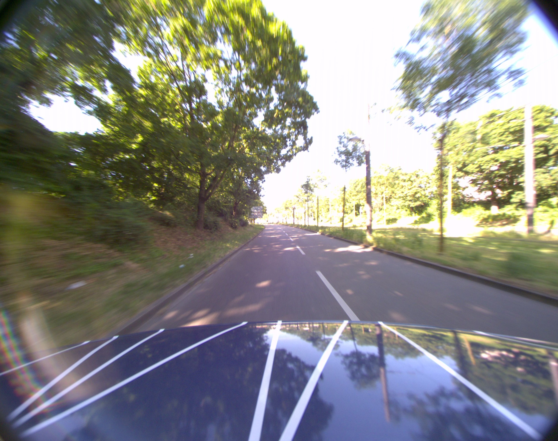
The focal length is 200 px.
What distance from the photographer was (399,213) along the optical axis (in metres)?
40.6

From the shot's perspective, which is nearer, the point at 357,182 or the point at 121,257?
the point at 121,257

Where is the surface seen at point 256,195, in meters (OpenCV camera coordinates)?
(-2.74, -3.23, 23.07)

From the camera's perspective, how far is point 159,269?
18.1 feet

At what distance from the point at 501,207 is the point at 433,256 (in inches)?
1104

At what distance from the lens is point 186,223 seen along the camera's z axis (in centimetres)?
1128

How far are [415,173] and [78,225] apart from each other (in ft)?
147

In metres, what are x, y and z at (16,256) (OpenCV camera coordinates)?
(-4.69, 0.60, 3.49)

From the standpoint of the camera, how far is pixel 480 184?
22.8m

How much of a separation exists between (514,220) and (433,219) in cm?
1078

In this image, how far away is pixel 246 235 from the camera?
18407 millimetres

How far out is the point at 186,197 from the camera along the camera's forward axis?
17300 millimetres

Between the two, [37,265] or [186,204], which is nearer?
[37,265]

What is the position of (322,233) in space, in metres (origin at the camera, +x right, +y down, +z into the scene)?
(4.31, 1.09, 20.09)

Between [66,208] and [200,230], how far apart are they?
6.59 meters

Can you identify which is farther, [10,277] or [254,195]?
[254,195]

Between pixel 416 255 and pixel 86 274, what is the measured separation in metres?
9.70

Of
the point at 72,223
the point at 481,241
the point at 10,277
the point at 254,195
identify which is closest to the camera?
the point at 10,277

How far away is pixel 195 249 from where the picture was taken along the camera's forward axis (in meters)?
8.77

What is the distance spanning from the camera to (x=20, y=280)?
319 cm

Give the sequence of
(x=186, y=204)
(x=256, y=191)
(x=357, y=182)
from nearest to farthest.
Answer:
1. (x=186, y=204)
2. (x=256, y=191)
3. (x=357, y=182)

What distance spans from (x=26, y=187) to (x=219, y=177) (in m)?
9.73

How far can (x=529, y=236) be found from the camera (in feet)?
36.8
